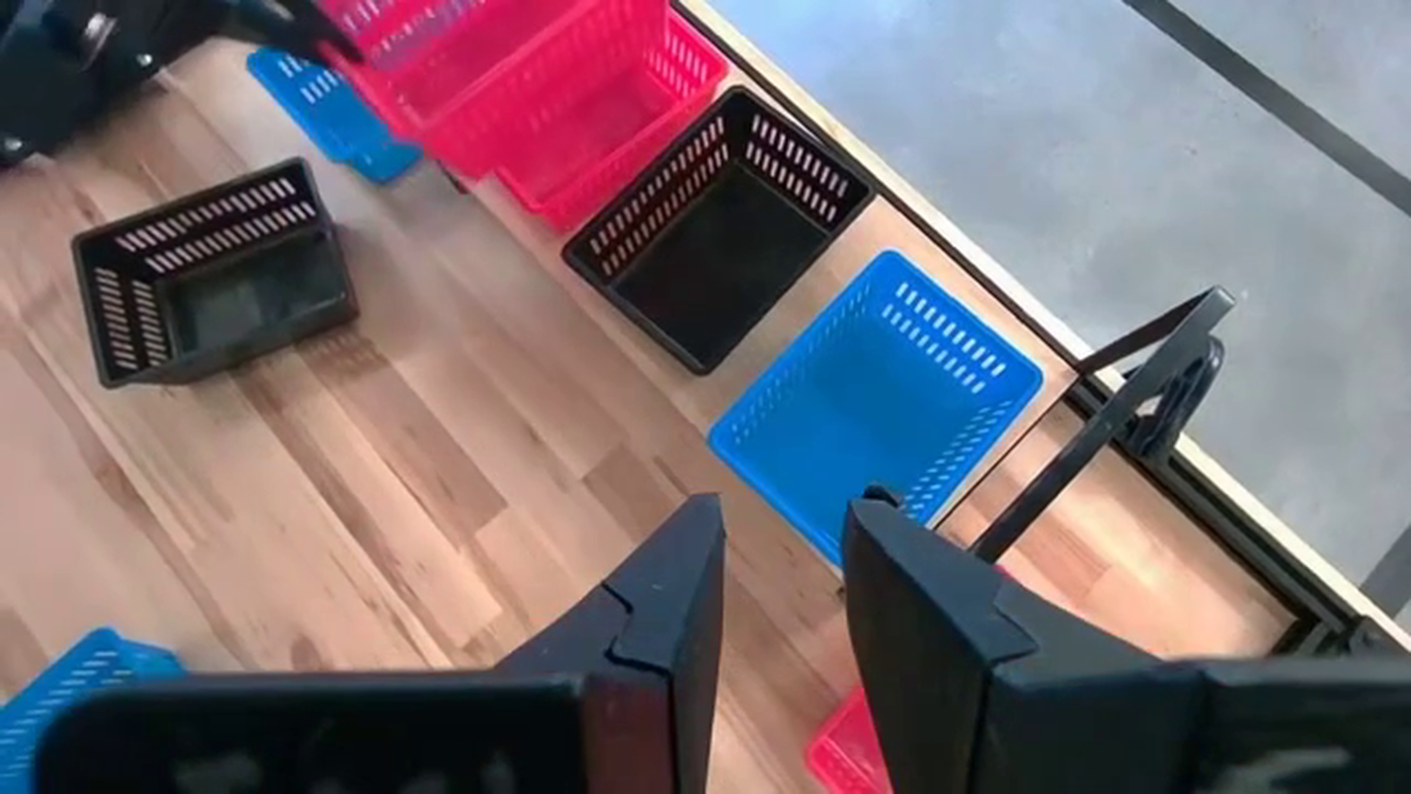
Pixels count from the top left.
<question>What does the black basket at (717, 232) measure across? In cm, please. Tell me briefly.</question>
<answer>15.5 centimeters wide.</answer>
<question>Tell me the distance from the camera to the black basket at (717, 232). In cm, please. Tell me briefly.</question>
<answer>Its depth is about 47.1 centimeters.</answer>
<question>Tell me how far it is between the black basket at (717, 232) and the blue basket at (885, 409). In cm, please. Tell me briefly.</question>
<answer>Estimated: 15.7 centimeters.</answer>
